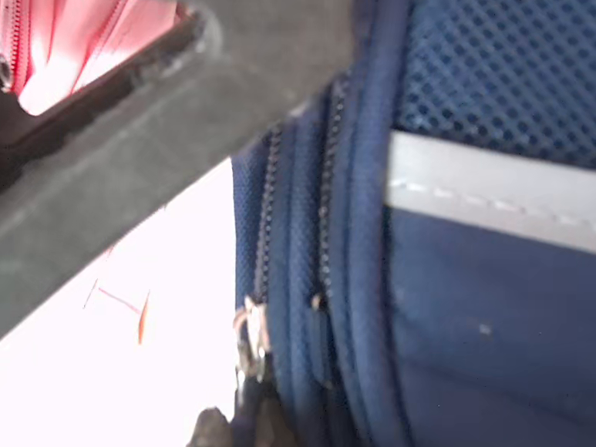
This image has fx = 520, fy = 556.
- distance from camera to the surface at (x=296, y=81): 6.2 centimeters.
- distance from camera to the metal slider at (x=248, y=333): 9.8 centimeters.
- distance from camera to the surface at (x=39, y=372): 22.7 centimeters.
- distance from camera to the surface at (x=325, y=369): 9.2 centimeters.
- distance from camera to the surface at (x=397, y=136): 7.9 centimeters.
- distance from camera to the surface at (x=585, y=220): 7.3 centimeters.
